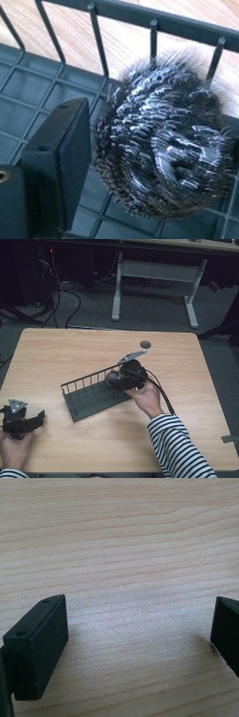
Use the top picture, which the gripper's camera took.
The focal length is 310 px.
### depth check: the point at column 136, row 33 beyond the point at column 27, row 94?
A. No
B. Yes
B.

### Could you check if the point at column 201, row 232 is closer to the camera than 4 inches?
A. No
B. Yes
A.

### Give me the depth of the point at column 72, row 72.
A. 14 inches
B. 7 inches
B.

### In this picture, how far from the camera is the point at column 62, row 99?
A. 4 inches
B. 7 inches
B.

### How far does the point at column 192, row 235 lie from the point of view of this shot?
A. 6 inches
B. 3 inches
A.

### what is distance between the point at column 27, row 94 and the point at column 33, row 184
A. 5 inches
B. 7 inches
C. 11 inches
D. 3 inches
A.

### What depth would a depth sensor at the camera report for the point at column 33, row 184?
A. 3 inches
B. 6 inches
A.

